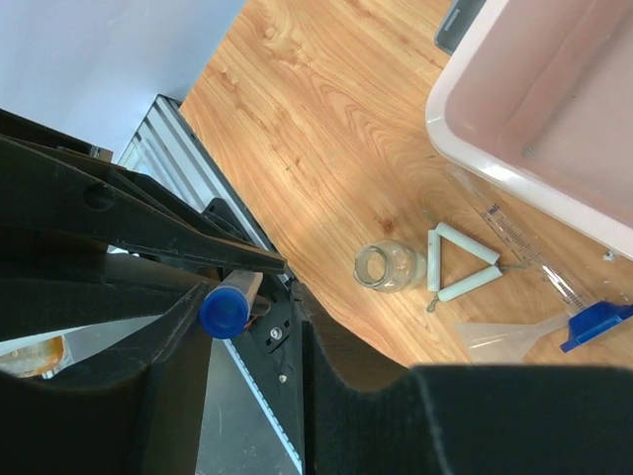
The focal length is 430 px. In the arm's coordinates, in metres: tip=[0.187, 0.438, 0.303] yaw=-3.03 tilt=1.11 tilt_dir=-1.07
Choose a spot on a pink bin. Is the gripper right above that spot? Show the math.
Pink bin: at (560, 103)
Where the gripper would land: (252, 290)
Gap right in the image ≈ 0.082 m
Gap up in the image ≈ 0.142 m
Image right, in the arm's axes = (cos(yaw), sin(yaw)) = (cos(-3.03), sin(-3.03)) = (-0.994, -0.111)
Image up, in the arm's axes = (-sin(yaw), cos(yaw)) = (0.111, -0.994)
Move = gap right * image right + gap up * image up = 0.082 * (-0.994, -0.111) + 0.142 * (0.111, -0.994) = (-0.066, -0.150) m
Target = tip + move = (0.187, 0.438) + (-0.066, -0.150) = (0.121, 0.288) m
Distance to move = sqrt((-0.066)^2 + (-0.150)^2) = 0.164 m
Lined up (within 0.02 m)? 0.164 >= 0.02, so no
